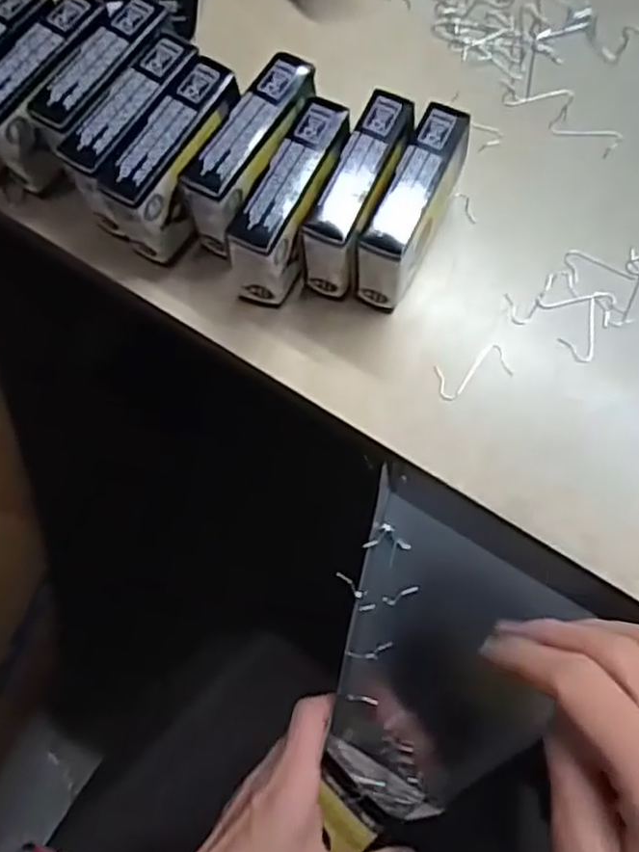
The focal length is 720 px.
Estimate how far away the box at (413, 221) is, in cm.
31.1
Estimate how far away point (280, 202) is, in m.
0.297
